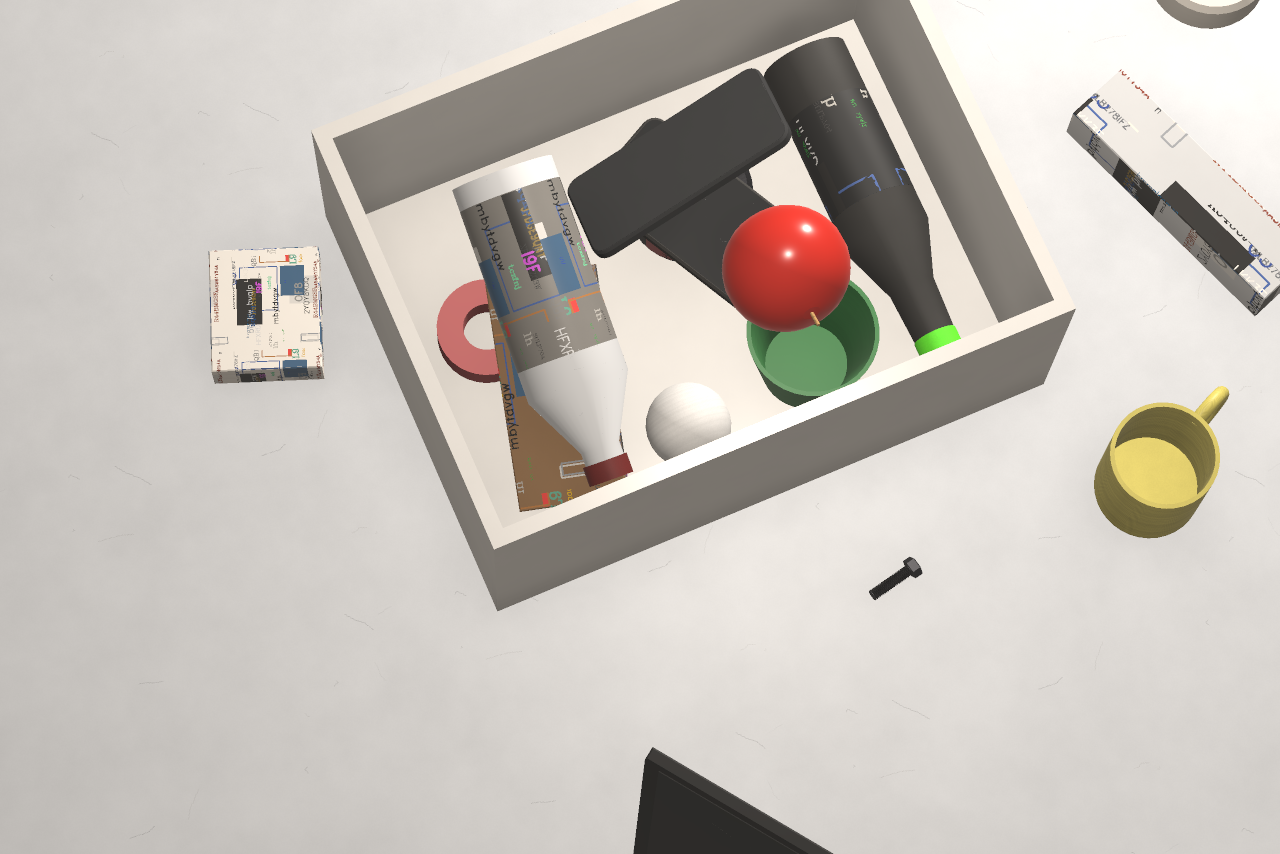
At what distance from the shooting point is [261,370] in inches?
102.61

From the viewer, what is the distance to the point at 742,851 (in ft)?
7.102

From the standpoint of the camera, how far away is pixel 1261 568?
261.3 cm

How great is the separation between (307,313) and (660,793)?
0.593m

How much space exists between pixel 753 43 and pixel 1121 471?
383mm

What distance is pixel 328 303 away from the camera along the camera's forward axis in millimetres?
2648

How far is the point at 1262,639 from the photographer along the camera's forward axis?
8.529ft

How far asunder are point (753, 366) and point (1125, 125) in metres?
0.301

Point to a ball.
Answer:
(686, 419)

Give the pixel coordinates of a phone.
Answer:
(678, 163)

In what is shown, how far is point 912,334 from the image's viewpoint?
102.89 inches

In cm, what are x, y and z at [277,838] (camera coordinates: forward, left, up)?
(254.9, 23.6, -26.8)

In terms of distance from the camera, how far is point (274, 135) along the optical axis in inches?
105.52

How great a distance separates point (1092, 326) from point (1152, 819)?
33.9 centimetres

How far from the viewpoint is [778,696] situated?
2.582 metres

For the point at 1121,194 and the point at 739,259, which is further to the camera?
the point at 1121,194

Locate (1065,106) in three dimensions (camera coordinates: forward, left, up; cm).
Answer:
(269.9, -29.3, 22.1)
